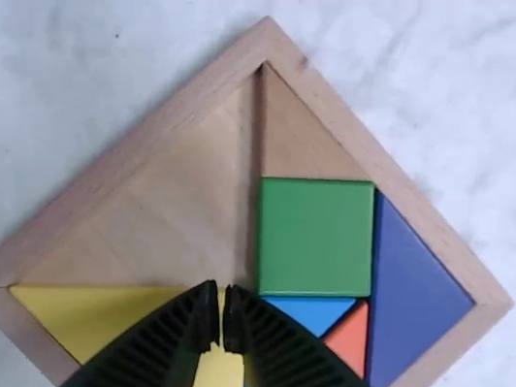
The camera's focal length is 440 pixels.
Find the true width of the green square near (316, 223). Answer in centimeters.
3.5 cm
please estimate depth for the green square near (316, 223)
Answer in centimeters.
13.2 cm
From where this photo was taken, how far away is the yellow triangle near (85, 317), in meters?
0.131 m
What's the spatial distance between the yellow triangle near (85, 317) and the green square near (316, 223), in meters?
0.075 m
